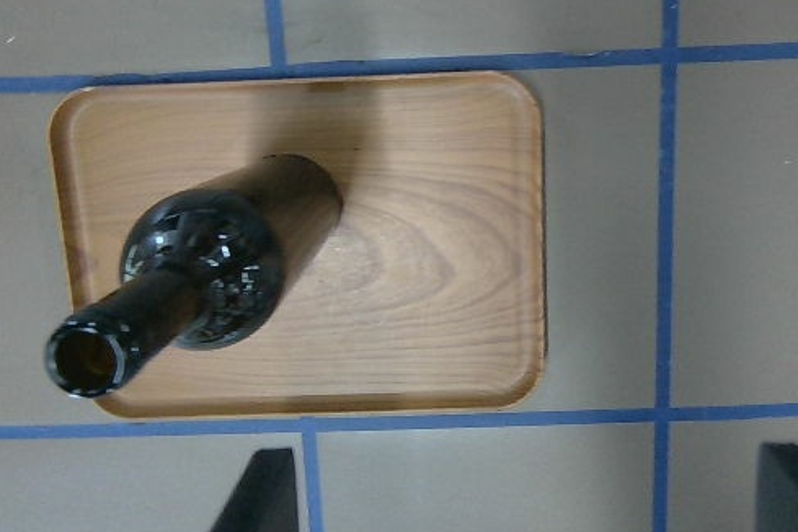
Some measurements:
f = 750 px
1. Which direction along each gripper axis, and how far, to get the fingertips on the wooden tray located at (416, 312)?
4.3 cm left; 5.7 cm down; 33.6 cm forward
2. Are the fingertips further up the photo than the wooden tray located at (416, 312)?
no
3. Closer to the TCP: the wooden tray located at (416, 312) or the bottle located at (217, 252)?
the bottle
